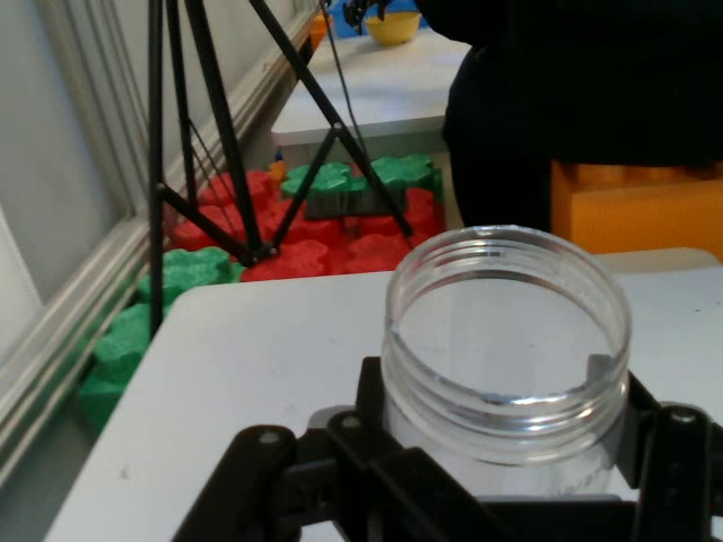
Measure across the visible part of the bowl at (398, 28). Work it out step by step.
Real size ~ 13.5 cm
Edge pixels: (369, 33), (419, 24)
Apparent size = sqrt((419 - 369)**2 + (33 - 24)**2) = 51 px
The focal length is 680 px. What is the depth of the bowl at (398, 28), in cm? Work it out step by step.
Distance from the camera = focal length * real size / apparent size = 680 * 13.5 / 51 = 180.0 cm
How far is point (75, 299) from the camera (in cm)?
85.1
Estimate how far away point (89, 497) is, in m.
0.540
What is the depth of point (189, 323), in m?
0.741
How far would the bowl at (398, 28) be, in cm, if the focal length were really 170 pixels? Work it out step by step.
Distance from the camera = focal length * real size / apparent size = 170 * 13.5 / 51 = 45.0 cm
